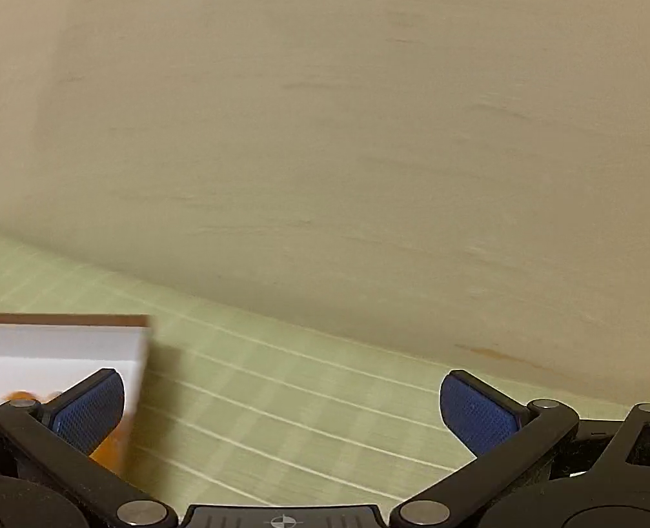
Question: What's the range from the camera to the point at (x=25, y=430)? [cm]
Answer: 7.2cm.

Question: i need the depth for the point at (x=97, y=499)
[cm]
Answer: 5.8cm.

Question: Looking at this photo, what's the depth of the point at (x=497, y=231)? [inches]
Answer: 13.7in.

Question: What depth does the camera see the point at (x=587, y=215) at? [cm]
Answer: 31.8cm.

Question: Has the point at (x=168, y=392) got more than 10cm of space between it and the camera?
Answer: Yes.

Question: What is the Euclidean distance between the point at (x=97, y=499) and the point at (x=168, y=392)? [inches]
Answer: 11.7in.

